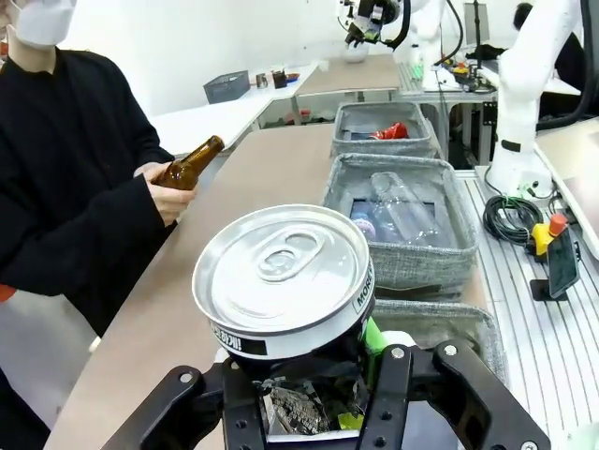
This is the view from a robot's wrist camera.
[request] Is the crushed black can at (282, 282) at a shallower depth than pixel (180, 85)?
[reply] yes
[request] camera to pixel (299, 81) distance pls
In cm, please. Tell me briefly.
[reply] The range from the camera to pixel (299, 81) is 201.8 cm.
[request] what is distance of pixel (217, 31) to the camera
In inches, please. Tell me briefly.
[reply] The camera is separated from pixel (217, 31) by 99.8 in.
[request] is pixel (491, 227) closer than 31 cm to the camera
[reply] no
